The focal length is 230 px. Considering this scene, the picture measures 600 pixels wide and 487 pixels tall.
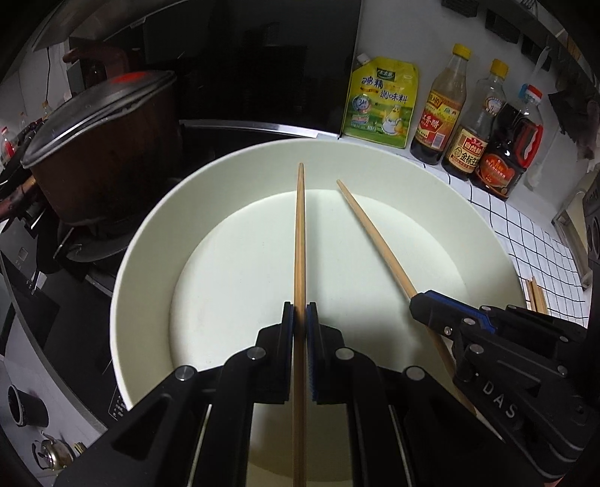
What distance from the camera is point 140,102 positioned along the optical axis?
0.117 meters

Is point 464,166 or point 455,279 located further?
point 464,166

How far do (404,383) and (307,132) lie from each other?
408mm

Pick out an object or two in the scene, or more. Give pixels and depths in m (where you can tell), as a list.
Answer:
- kettle (52,453)
- big white round dish (150,239): 0.135 m
- lidded dark pot (97,123)
- dark cup (26,408)
- yellow seasoning pouch (382,101): 0.336 m

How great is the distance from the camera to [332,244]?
201mm

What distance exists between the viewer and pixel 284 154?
205 mm

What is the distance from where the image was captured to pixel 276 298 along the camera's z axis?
0.169 m

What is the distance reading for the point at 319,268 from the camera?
186 mm

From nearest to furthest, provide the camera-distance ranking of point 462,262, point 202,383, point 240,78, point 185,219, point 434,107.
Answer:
point 202,383 < point 185,219 < point 462,262 < point 434,107 < point 240,78

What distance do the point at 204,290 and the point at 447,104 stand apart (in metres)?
0.426

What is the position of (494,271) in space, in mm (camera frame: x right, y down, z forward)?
(172, 17, 149)

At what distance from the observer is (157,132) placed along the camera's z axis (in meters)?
0.158

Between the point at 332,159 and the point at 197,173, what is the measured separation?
0.129 m

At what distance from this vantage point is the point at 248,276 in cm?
17.8

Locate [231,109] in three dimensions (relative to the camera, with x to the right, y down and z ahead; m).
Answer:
(-0.134, -0.280, 0.374)

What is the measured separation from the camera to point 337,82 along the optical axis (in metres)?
0.291

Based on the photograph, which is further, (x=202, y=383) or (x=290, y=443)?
(x=290, y=443)

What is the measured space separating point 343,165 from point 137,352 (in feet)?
0.771
